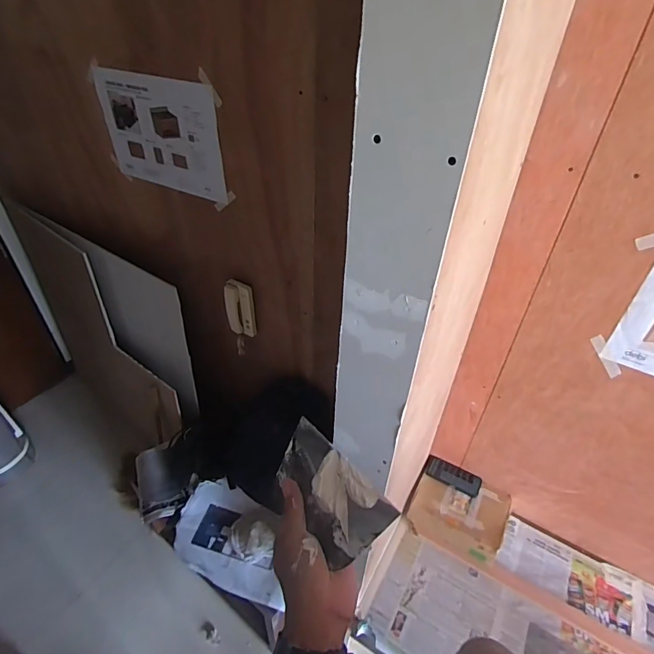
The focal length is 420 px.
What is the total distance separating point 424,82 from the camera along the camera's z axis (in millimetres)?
351

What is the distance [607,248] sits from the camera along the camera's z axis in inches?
31.33

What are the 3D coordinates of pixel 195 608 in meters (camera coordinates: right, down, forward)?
(-0.525, 1.121, 1.669)

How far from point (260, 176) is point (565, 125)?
725 mm

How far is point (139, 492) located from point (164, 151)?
121.5cm

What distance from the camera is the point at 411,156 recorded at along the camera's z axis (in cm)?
38.8

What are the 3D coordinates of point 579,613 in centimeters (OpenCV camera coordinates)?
(66.9, 76.0, 111.2)

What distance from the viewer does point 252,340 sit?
4.994 ft

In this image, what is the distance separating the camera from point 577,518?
46.85 inches

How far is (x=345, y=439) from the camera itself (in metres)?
0.704

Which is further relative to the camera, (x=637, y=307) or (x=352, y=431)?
(x=637, y=307)

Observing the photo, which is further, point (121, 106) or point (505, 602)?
point (121, 106)

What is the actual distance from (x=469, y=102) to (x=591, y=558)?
1.396m

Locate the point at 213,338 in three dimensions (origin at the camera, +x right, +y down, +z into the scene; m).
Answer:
(-0.449, 0.047, 1.649)

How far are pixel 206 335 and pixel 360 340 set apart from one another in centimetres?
121.1

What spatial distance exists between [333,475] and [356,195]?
29.3cm

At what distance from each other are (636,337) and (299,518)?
806mm

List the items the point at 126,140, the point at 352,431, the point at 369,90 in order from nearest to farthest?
the point at 369,90, the point at 352,431, the point at 126,140

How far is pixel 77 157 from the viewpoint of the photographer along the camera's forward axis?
154.0 cm

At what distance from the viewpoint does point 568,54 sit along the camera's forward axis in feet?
2.201

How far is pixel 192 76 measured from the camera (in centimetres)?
106.7

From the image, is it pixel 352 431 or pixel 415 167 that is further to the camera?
pixel 352 431

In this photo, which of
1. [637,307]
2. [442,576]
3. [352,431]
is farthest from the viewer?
[442,576]
